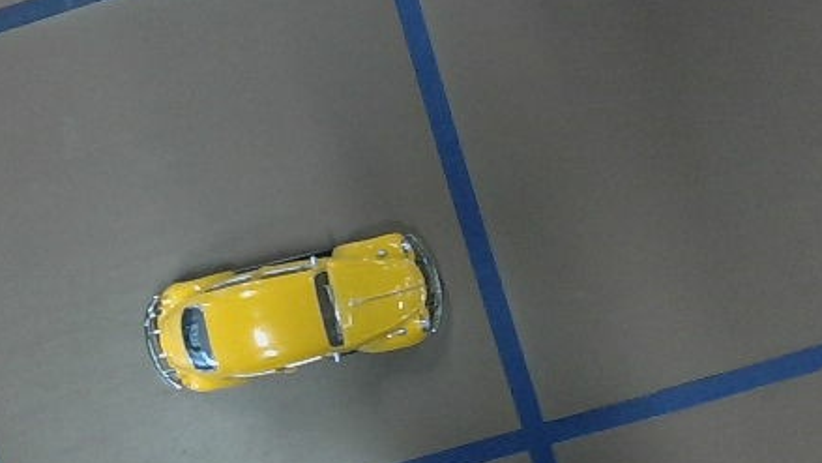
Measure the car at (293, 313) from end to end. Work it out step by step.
True size ~ 13.3 cm
Opposite edges: (149, 347), (441, 280)
Apparent size = sqrt((441 - 149)**2 + (347 - 280)**2) = 300 px
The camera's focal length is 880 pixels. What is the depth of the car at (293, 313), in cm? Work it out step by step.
Distance = focal length * true size / apparent size = 880 * 13.3 / 300 = 39.0 cm
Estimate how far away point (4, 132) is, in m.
0.392
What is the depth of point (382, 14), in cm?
38.2
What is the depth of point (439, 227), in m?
0.388
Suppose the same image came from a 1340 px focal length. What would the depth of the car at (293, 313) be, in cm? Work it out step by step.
Distance = focal length * true size / apparent size = 1340 * 13.3 / 300 = 59.4 cm
